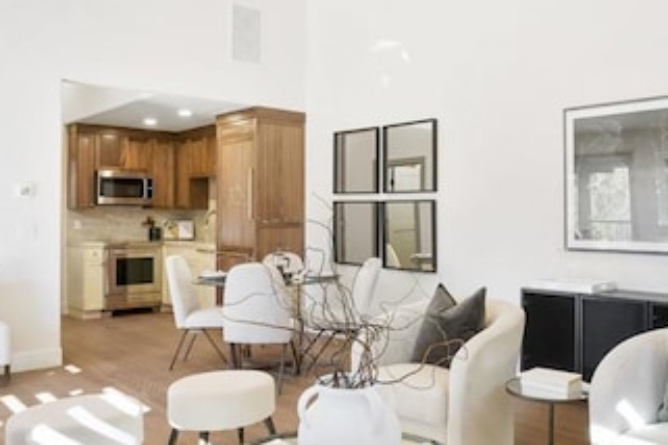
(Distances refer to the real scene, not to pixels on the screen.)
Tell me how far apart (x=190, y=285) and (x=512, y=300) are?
2632mm

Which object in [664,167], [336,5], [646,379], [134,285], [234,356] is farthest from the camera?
[134,285]

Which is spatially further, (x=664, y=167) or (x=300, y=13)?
(x=300, y=13)

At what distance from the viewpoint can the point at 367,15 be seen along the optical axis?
625 cm

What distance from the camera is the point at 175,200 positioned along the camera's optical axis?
9105 millimetres

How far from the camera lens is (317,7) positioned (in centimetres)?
685

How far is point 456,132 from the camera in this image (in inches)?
210

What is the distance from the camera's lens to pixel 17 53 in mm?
5163

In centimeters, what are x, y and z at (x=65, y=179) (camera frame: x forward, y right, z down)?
(848, -353, -55)

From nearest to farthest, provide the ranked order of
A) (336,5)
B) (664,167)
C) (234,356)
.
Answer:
(664,167)
(234,356)
(336,5)

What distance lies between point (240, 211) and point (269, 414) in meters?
3.94

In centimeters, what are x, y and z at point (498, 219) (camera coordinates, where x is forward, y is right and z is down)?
(500, 131, -2)

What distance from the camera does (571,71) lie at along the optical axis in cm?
455

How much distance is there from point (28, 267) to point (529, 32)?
4397 mm

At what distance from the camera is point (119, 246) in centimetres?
813

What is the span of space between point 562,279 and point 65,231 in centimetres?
648

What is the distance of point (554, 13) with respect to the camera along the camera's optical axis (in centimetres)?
466

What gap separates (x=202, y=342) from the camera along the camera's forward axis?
20.5 ft

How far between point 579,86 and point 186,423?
3463mm

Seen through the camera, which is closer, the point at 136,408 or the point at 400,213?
the point at 136,408

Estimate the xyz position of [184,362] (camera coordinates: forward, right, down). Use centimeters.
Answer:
(544, -128, 121)

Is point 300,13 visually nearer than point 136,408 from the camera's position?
No

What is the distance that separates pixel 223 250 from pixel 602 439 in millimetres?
5314
